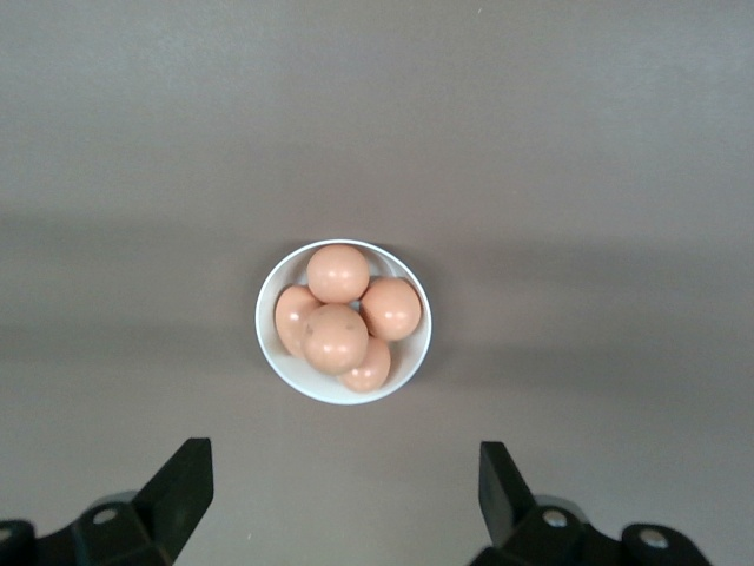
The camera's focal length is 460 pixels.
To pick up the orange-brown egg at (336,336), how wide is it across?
approx. 4.0 cm

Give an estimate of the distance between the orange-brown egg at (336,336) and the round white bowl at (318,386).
approx. 7.3 cm

